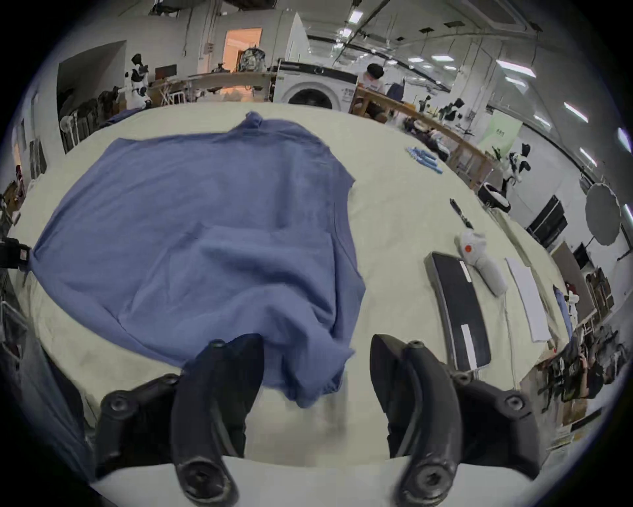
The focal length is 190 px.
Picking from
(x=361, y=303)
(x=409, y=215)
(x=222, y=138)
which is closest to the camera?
(x=361, y=303)

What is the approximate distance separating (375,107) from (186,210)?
2.498 metres

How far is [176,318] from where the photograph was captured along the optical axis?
131 mm

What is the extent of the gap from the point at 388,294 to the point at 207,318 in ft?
0.595

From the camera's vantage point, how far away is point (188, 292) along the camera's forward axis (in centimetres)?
14.8

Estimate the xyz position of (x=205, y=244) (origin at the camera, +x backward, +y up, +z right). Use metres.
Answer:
(-0.171, 0.009, -0.113)

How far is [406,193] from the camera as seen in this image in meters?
0.348

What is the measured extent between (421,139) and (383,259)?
4.608m

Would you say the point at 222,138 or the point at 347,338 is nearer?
the point at 347,338

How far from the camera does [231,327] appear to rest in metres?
0.121

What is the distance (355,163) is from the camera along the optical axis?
0.379 metres

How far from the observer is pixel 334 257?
19.8 cm

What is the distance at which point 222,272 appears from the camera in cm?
16.6

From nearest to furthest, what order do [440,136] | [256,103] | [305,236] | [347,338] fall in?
[347,338] < [305,236] < [256,103] < [440,136]

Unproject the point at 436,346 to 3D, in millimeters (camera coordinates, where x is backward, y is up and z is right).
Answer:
(-163, -103, 133)

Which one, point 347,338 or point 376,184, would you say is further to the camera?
point 376,184

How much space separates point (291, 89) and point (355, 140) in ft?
3.549

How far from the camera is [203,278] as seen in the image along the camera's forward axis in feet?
0.520

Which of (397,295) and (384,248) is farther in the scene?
(384,248)

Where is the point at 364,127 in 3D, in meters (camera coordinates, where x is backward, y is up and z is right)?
(-0.675, 0.540, 0.208)

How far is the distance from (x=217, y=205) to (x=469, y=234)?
0.403 m

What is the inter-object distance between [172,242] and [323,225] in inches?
7.23

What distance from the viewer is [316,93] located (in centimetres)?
109.3
